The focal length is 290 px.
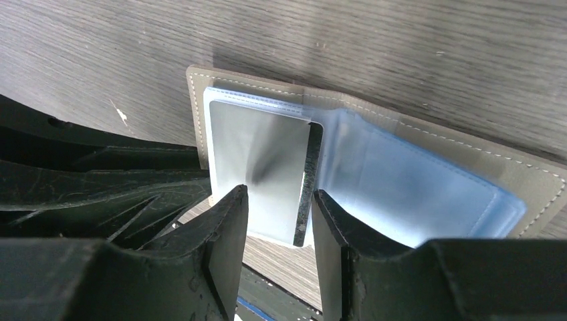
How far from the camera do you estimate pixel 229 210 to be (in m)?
0.11

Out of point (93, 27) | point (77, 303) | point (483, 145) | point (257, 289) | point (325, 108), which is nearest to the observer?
point (77, 303)

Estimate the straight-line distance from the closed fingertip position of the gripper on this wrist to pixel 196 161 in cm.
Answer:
5.6

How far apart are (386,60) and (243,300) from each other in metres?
0.27

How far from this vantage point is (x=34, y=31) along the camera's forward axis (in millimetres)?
236

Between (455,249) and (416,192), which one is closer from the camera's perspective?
(455,249)

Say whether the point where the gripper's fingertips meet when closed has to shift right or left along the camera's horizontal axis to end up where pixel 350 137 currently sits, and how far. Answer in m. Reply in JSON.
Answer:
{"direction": "right", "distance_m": 0.031}

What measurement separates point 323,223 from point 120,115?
207 mm

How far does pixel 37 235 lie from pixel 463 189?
6.94 inches

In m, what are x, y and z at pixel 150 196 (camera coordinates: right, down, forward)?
(-0.070, 0.018, 0.150)

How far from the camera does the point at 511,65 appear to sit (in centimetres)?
9.1

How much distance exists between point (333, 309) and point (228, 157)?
9.1cm

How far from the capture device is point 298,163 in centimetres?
13.8

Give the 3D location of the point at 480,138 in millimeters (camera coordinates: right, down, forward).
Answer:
(72, -9, 106)

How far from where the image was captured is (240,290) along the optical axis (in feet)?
0.94

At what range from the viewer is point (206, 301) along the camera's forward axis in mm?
71

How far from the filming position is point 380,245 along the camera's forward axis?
0.247ft

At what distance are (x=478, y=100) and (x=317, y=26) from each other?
0.07m

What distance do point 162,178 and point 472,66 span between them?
14.2 centimetres

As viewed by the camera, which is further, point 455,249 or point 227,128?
point 227,128

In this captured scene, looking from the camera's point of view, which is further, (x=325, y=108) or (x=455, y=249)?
(x=325, y=108)

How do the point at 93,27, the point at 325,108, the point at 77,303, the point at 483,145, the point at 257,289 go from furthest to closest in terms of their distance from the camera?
the point at 257,289 > the point at 93,27 > the point at 325,108 > the point at 483,145 > the point at 77,303

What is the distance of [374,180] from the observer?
0.413 ft

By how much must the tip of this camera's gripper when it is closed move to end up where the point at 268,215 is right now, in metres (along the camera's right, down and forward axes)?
(-0.006, 0.013, 0.014)

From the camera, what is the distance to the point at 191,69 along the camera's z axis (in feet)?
0.51

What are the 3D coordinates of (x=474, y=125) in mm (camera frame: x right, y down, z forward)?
(69, -13, 105)

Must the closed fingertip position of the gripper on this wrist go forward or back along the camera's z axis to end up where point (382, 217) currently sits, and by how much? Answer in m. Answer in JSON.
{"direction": "back", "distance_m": 0.020}
